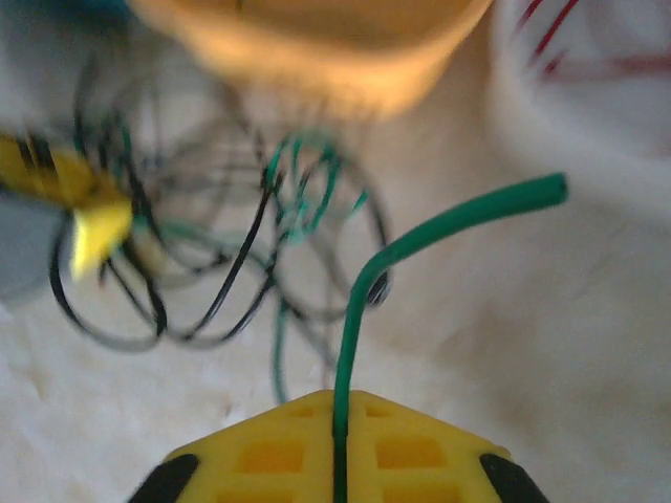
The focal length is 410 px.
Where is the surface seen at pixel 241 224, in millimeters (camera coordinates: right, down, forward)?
(-49, -16, 213)

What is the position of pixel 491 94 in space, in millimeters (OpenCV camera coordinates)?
(78, -81, 205)

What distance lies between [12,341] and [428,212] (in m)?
0.23

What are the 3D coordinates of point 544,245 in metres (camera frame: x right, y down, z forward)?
(0.101, -0.005, 0.198)

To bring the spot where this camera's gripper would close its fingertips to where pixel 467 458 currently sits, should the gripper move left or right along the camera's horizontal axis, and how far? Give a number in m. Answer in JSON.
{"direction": "right", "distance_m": 0.020}

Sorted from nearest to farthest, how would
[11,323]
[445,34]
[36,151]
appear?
[445,34] → [36,151] → [11,323]

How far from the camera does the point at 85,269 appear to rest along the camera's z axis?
217 mm

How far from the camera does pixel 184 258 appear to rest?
214 millimetres

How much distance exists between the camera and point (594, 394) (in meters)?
0.19

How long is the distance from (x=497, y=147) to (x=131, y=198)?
0.633ft

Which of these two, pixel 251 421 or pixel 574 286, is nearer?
pixel 251 421

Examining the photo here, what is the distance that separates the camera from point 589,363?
188 millimetres

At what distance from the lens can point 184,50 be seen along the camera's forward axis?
0.23 m

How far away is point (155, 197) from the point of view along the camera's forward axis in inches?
8.66

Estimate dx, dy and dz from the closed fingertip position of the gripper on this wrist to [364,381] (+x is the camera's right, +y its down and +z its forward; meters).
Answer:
(0.013, 0.025, 0.103)

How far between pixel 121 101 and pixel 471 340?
0.23 m

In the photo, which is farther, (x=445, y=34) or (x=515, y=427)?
(x=515, y=427)

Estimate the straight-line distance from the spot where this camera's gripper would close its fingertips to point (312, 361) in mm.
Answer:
108

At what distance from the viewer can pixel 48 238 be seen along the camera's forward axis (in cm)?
16.8

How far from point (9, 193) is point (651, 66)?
29.0 cm

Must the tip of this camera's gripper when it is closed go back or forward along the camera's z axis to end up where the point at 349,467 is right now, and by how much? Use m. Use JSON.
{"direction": "back", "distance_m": 0.032}

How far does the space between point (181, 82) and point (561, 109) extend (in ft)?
0.66

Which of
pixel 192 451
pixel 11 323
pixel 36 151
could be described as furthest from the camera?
pixel 11 323

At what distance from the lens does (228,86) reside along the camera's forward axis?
22.6 centimetres

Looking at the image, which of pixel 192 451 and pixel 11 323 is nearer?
pixel 192 451

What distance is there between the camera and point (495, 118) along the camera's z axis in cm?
20.5

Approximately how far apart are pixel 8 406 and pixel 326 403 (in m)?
0.21
